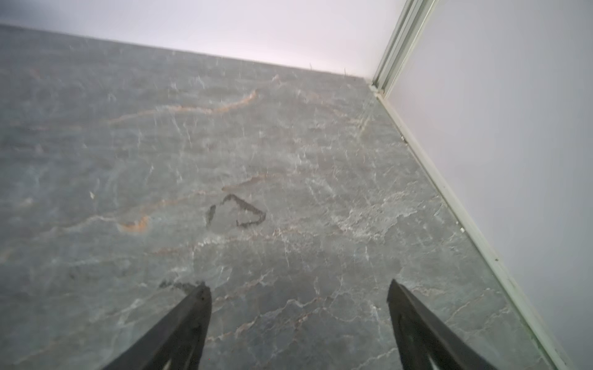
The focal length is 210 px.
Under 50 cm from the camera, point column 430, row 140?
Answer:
yes
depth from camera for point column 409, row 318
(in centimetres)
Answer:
7.8 cm
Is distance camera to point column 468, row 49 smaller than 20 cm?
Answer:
no
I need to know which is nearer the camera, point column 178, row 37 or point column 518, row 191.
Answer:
point column 518, row 191
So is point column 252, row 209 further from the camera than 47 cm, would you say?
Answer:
no
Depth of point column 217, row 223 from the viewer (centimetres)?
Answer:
17.5 cm
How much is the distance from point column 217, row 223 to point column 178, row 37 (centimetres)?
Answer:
34.8 cm
